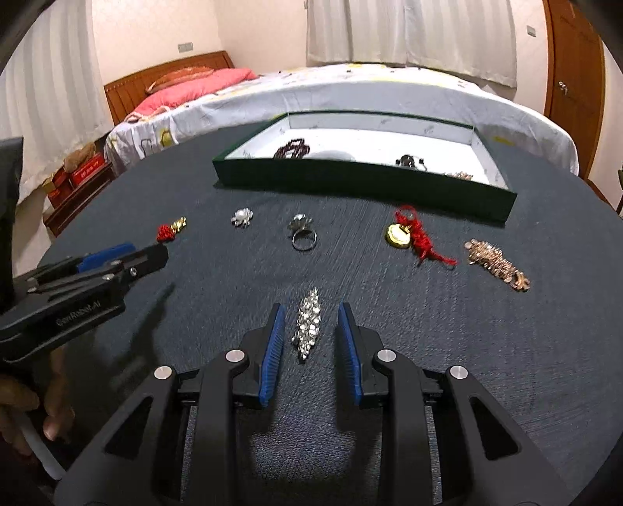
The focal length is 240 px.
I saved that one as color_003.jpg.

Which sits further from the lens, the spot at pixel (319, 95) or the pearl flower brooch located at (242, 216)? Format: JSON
{"value": "spot at pixel (319, 95)"}

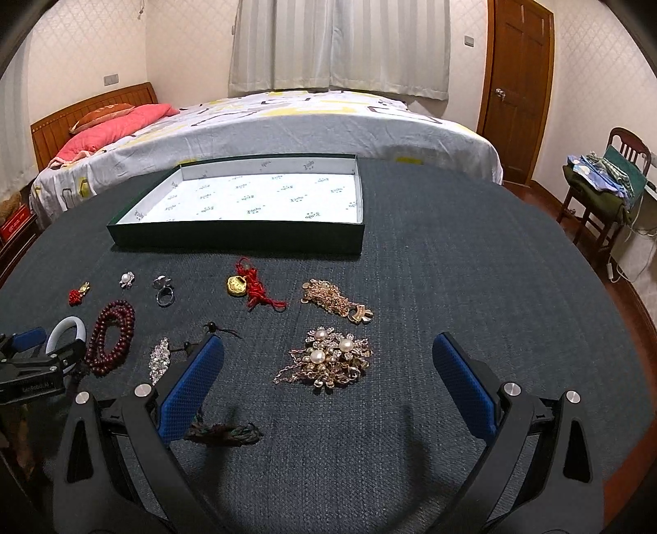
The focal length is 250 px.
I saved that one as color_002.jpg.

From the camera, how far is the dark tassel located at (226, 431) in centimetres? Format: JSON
{"value_cm": 11.7}

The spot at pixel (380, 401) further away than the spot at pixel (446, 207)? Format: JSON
{"value": false}

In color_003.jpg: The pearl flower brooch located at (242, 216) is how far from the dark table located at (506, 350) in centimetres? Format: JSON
{"value_cm": 23.3}

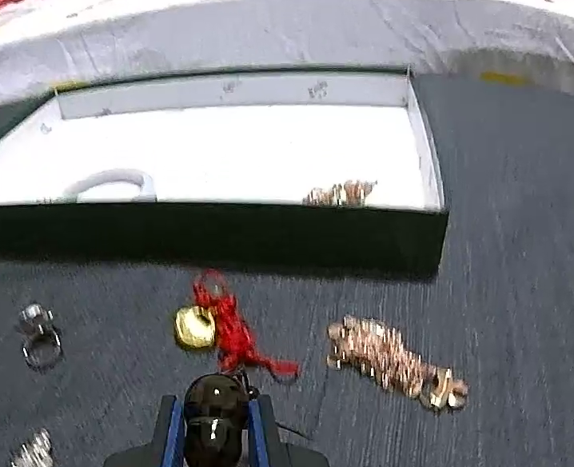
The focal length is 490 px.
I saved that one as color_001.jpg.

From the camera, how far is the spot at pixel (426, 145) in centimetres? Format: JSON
{"value_cm": 29.5}

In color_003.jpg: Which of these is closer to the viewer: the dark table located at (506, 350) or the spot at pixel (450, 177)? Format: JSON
{"value": "dark table located at (506, 350)"}

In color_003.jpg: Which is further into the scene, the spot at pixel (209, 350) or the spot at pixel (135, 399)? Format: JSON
{"value": "spot at pixel (209, 350)"}

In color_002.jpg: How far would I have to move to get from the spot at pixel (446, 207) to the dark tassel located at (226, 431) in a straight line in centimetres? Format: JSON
{"value_cm": 36.9}

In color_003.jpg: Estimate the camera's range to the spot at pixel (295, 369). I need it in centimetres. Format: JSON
{"value_cm": 11.8}

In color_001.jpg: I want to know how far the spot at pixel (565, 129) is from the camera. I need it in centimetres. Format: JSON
{"value_cm": 38.9}

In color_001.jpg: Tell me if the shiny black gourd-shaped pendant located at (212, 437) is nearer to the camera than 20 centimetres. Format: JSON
{"value": true}

